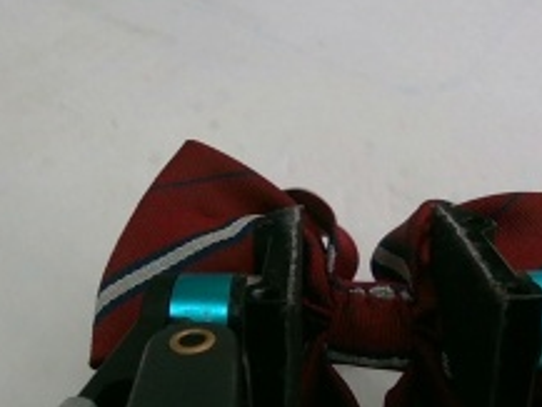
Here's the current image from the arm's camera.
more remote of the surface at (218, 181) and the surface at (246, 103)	surface at (246, 103)
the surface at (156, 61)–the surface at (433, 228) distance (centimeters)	21.3
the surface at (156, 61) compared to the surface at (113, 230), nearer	surface at (113, 230)
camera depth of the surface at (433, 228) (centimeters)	10.3
